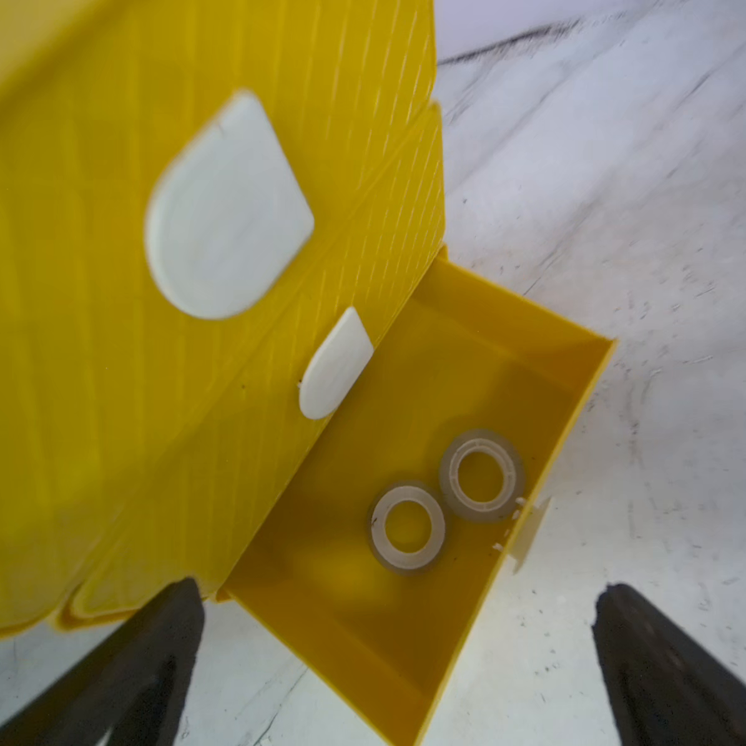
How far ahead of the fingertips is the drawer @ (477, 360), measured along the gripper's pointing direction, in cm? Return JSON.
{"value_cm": 17.9}
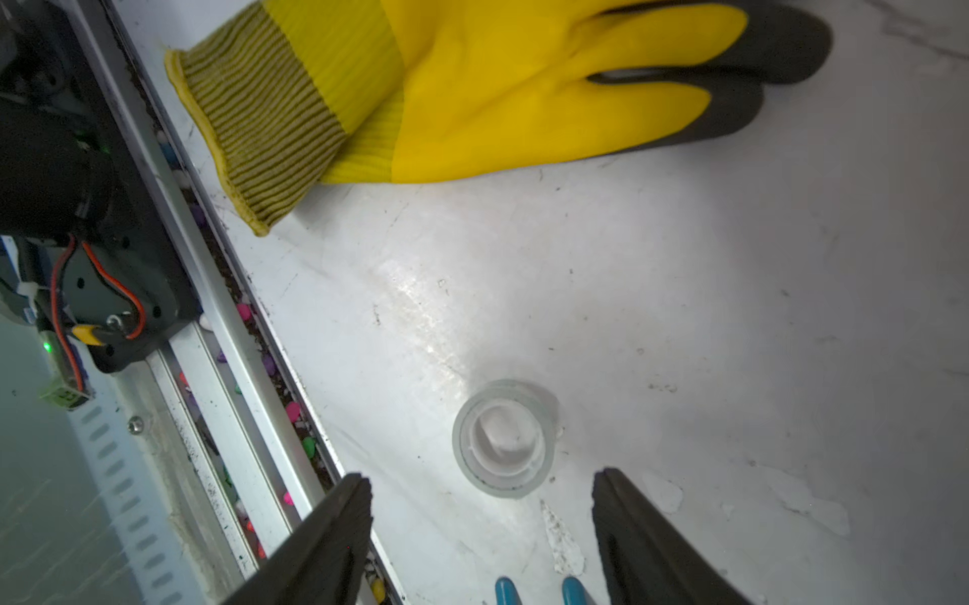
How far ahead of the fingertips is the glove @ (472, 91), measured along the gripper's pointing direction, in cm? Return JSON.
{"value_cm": 8.7}
